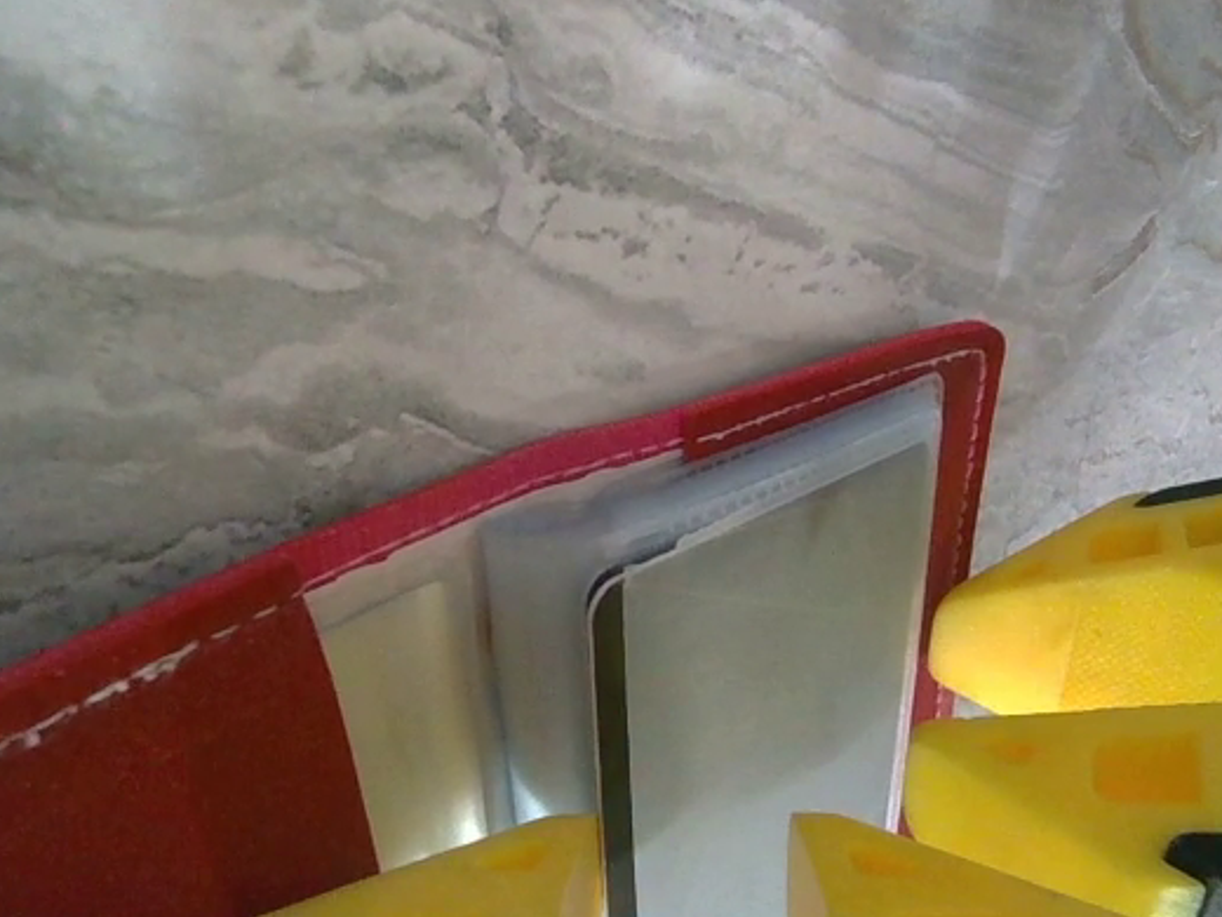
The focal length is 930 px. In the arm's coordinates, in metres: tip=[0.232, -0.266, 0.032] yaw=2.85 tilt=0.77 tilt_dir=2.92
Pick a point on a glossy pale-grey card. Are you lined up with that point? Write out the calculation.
Glossy pale-grey card: at (753, 659)
Going straight down, the gripper lands at: (657, 838)
Error right in the picture ~ 0.015 m
Error up in the picture ~ 0.016 m
Picture right, in the arm's axes = (cos(yaw), sin(yaw)) = (cos(2.85), sin(2.85)) = (-0.958, 0.287)
Picture up, in the arm's axes = (-sin(yaw), cos(yaw)) = (-0.287, -0.958)
Move = error right * picture right + error up * picture up = 0.015 * (-0.958, 0.287) + 0.016 * (-0.287, -0.958) = (-0.019, -0.011) m
Goal = tip + move = (0.232, -0.266) + (-0.019, -0.011) = (0.213, -0.277) m
Distance to move = sqrt((-0.019)**2 + (-0.011)**2) = 0.022 m
Lined up (within 0.02 m)? 0.022 >= 0.02, so no
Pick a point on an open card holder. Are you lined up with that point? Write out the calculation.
Open card holder: at (130, 777)
Going straight down, the gripper lands at: (657, 838)
Error right in the picture ~ -0.042 m
Error up in the picture ~ 0.029 m
Picture right, in the arm's axes = (cos(yaw), sin(yaw)) = (cos(2.85), sin(2.85)) = (-0.958, 0.287)
Picture up, in the arm's axes = (-sin(yaw), cos(yaw)) = (-0.287, -0.958)
Move = error right * picture right + error up * picture up = -0.042 * (-0.958, 0.287) + 0.029 * (-0.287, -0.958) = (0.032, -0.040) m
Goal = tip + move = (0.232, -0.266) + (0.032, -0.040) = (0.264, -0.306) m
Distance to move = sqrt(0.032**2 + (-0.040)**2) = 0.051 m
Lined up (within 0.02 m)? 0.051 >= 0.02, so no
